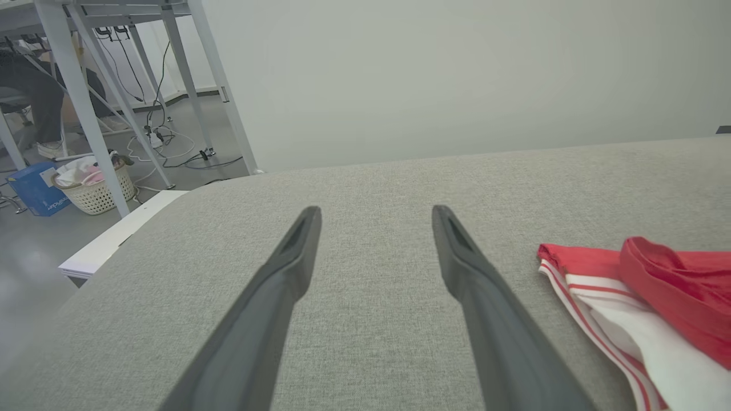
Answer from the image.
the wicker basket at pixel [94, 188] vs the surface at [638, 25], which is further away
I think the wicker basket at pixel [94, 188].

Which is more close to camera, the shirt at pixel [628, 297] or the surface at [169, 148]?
The shirt at pixel [628, 297], I think.

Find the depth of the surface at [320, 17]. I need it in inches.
20.9 inches from the camera.

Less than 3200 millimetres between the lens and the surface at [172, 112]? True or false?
True.

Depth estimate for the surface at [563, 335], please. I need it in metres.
The surface at [563, 335] sits about 0.186 metres away.

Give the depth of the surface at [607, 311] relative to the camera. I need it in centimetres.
17.3 centimetres or so.

